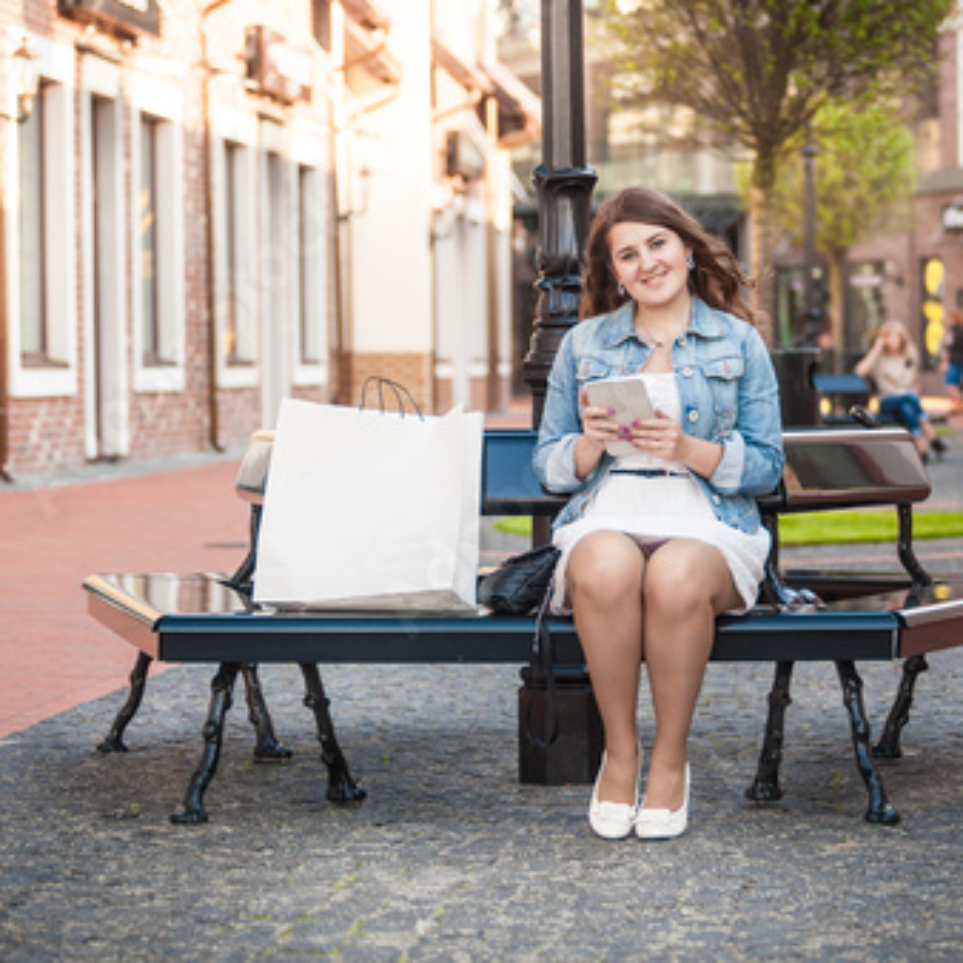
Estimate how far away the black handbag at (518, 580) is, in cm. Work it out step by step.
Edge pixels: (483, 606), (560, 551)
Actual span ≈ 22.0 cm
Span in the image = √((560 - 483)² + (606 - 551)²) = 95 px
Focal length ≈ 2220 px
Depth = focal length × actual span / span in the image = 2220 × 22.0 / 95 = 514.1 cm
